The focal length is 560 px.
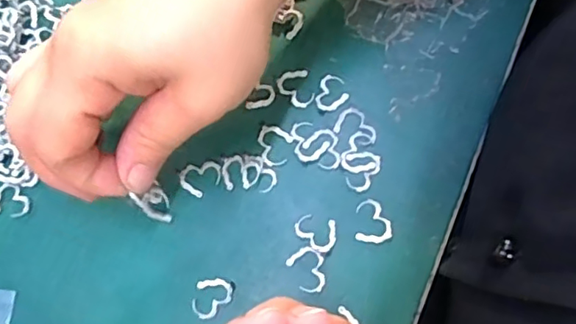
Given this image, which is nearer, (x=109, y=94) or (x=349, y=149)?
(x=109, y=94)

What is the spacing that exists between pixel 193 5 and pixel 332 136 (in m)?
0.100

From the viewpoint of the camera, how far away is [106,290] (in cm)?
24.8

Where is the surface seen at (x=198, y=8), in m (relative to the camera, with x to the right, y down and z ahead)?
(-0.029, -0.051, 0.187)

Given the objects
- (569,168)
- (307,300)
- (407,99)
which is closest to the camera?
(569,168)

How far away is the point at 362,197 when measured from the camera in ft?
0.829

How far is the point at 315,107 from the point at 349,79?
22mm

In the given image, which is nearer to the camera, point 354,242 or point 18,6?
point 354,242

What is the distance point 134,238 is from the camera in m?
0.253

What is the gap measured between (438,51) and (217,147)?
0.117 m

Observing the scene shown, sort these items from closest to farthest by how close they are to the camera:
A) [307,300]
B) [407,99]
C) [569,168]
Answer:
[569,168] → [307,300] → [407,99]

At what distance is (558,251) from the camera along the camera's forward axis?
0.604ft

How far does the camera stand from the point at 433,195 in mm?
252

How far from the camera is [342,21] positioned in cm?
28.3

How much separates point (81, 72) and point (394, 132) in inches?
5.55

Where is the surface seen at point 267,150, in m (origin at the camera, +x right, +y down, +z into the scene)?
(-0.010, -0.005, 0.261)

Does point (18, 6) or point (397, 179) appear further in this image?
point (18, 6)

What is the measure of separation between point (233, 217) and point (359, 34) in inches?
4.33

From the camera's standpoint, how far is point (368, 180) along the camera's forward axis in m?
0.254

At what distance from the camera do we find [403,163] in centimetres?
25.8

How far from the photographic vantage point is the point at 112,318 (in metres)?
0.243

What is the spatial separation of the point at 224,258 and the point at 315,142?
67 millimetres

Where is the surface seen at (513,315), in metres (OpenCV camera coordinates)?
(0.076, 0.052, 0.190)
